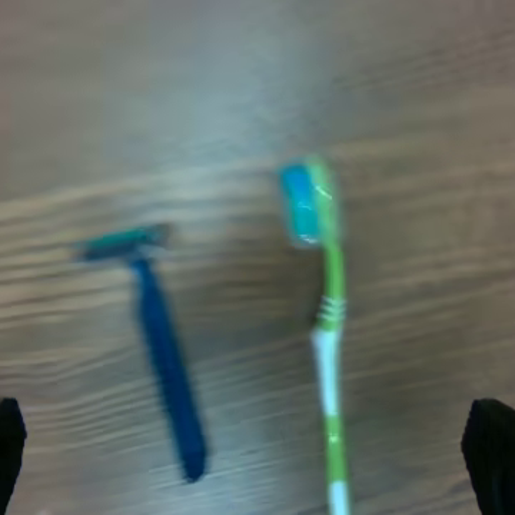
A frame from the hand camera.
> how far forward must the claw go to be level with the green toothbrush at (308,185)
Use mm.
116 millimeters
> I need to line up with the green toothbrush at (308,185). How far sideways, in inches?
Right: 1.2 inches
